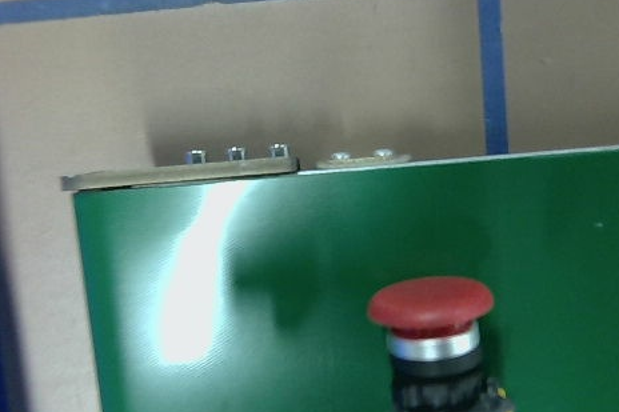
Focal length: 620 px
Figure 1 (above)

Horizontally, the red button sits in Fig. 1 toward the right.
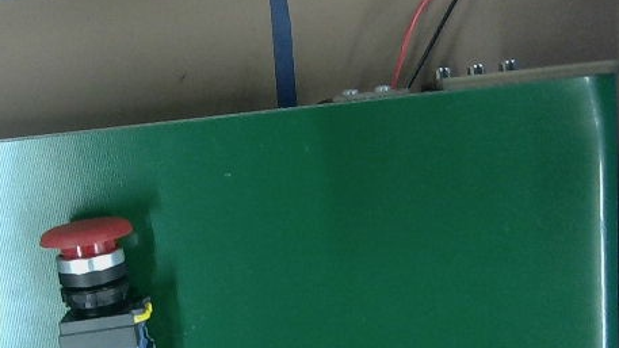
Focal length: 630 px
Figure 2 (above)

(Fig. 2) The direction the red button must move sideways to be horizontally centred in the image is right.
